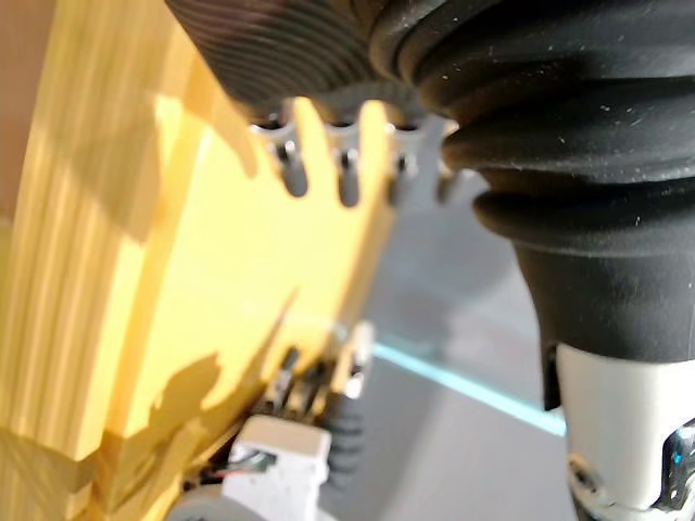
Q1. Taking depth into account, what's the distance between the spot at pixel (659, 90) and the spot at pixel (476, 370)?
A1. 76.4cm.

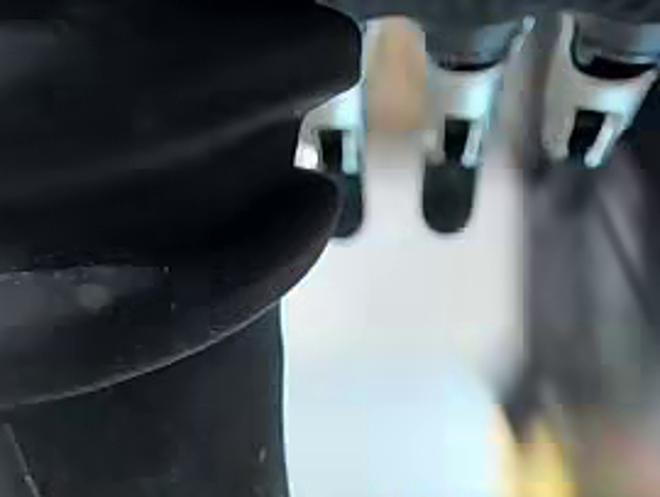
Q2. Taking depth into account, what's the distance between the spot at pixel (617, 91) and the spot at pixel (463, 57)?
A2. 3.4cm.

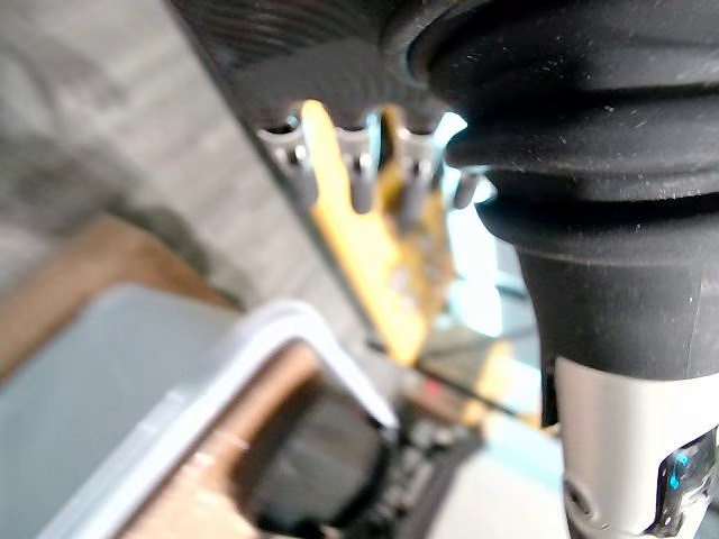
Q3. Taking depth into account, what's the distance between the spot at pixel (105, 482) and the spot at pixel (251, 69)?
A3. 28.8cm.

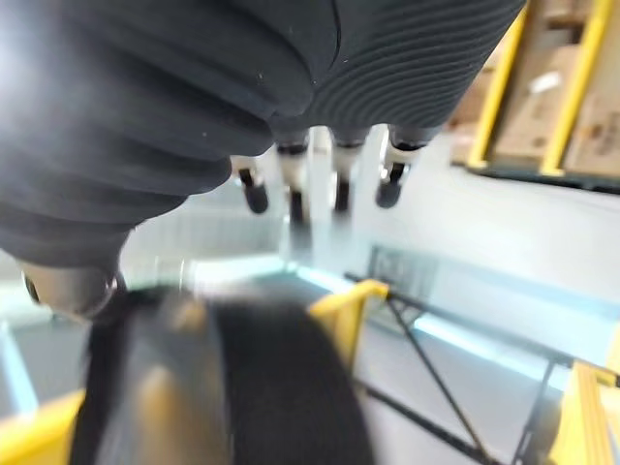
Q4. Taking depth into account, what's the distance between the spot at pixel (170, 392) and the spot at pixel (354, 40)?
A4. 11.6cm.

